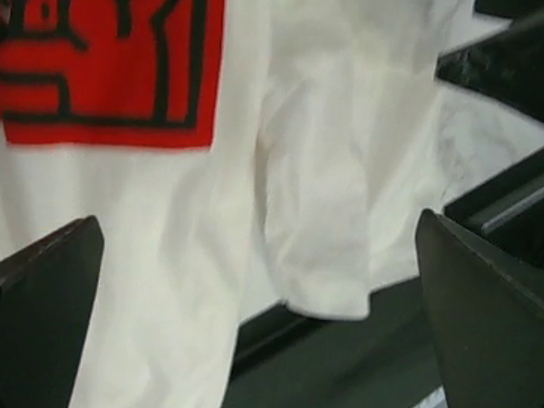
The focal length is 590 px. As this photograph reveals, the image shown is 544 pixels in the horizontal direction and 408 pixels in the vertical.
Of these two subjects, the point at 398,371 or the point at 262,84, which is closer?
the point at 262,84

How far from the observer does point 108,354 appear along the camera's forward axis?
13.42 inches

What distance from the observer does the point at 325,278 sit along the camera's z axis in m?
0.39

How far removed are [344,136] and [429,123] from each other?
0.10 meters

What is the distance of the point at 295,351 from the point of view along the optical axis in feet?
1.38

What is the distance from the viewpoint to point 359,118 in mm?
416

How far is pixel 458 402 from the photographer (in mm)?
123

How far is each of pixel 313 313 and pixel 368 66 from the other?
176 mm

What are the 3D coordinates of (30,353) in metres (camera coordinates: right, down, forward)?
(-0.043, 0.027, 0.106)

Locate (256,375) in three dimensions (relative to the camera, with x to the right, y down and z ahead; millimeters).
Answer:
(-11, 115, 405)

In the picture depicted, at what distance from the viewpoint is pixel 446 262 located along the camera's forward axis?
0.13 meters

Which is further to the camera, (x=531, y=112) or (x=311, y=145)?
(x=311, y=145)

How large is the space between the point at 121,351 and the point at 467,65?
24.3cm

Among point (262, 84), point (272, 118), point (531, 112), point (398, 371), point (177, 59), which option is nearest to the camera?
point (531, 112)

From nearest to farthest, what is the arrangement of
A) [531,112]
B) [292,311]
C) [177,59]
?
[531,112], [177,59], [292,311]

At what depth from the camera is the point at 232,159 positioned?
0.34 meters

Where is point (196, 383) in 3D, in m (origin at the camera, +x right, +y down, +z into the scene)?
(-0.046, 0.108, 0.362)

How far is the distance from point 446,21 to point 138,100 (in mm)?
271

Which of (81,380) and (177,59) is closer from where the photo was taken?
(177,59)

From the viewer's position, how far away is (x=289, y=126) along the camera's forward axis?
373 millimetres

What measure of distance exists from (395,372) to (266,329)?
0.13m

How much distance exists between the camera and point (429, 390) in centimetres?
50.1

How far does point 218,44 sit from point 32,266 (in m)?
0.21
